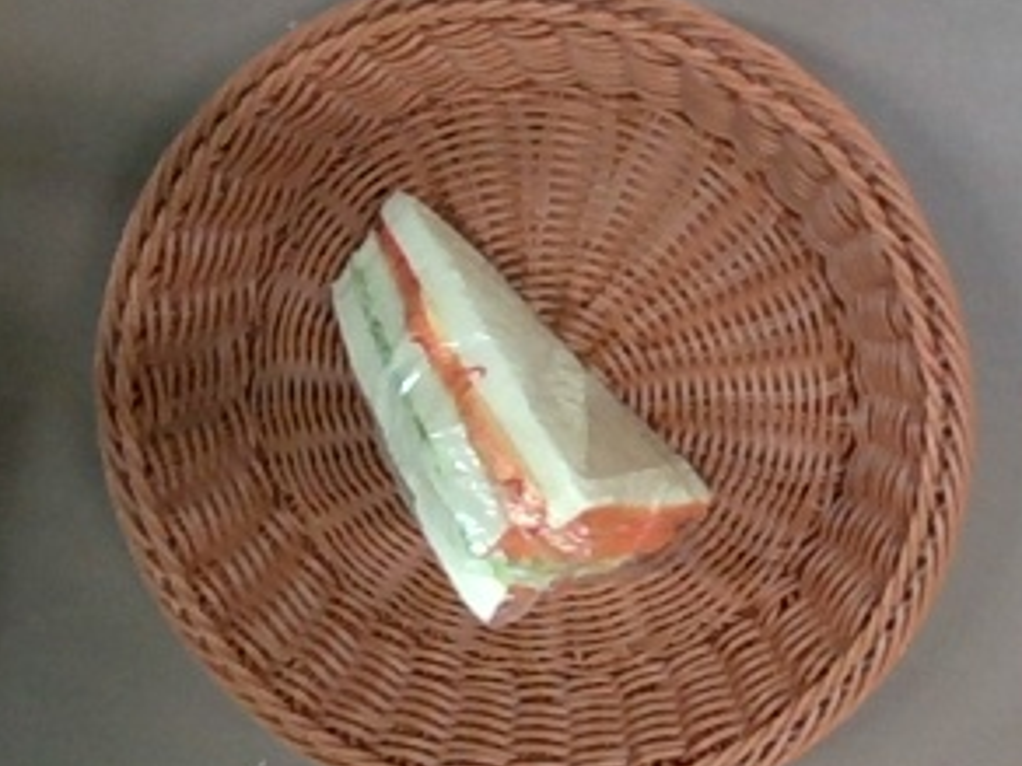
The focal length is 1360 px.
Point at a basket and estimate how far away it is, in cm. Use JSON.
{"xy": [747, 134], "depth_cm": 45.1}
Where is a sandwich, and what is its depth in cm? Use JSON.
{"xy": [505, 424], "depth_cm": 39.2}
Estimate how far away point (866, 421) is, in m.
0.473
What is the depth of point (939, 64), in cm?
47.1
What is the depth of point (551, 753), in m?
0.481
